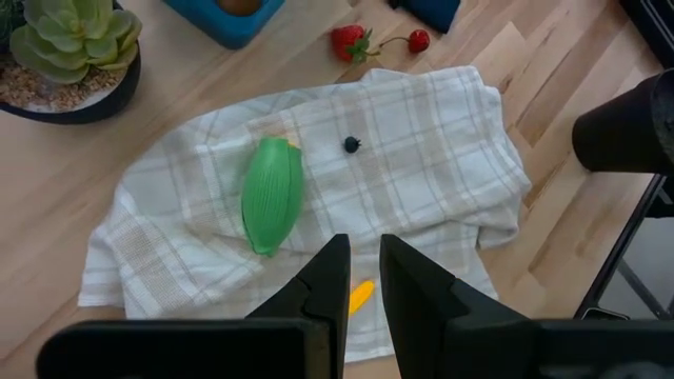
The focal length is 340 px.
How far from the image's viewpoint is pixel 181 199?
263 millimetres

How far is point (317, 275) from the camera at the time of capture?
0.075 meters

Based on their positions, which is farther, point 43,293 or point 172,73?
point 172,73

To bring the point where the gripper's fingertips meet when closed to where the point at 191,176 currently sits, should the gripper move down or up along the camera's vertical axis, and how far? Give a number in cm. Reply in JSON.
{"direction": "up", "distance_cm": 3.2}

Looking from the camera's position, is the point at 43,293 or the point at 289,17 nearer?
the point at 43,293

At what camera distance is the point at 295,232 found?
0.291 metres

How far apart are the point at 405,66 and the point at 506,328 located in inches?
14.39

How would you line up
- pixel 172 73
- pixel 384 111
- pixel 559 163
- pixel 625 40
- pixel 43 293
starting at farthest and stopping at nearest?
pixel 625 40
pixel 559 163
pixel 384 111
pixel 172 73
pixel 43 293

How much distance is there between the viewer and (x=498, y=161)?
37.2 cm

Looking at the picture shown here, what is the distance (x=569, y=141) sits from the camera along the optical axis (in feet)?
1.463

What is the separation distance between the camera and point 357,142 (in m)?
0.310

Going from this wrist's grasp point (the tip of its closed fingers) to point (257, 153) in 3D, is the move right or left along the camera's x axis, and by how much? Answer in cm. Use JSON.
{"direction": "left", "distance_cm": 7.3}

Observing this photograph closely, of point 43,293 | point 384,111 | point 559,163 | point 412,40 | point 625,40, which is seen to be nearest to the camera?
point 43,293

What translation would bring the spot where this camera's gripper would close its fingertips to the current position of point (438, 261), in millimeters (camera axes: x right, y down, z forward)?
(94, 53, 246)

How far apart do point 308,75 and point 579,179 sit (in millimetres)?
379

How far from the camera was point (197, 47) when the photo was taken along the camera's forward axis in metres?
0.300

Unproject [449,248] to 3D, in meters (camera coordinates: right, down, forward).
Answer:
(0.115, 0.059, 0.357)

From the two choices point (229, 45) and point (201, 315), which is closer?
point (201, 315)

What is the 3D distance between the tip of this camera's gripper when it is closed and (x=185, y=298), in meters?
0.174

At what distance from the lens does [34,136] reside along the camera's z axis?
0.253 metres

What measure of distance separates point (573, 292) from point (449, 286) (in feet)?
1.503

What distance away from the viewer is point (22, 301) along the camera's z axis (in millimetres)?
238

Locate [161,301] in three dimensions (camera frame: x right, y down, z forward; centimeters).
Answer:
(-11.7, 7.2, 22.4)

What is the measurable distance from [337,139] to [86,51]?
189mm

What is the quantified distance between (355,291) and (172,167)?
0.619 feet

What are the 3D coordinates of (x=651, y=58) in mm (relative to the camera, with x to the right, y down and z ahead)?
(481, -207, 521)

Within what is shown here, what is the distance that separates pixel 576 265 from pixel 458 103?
264mm
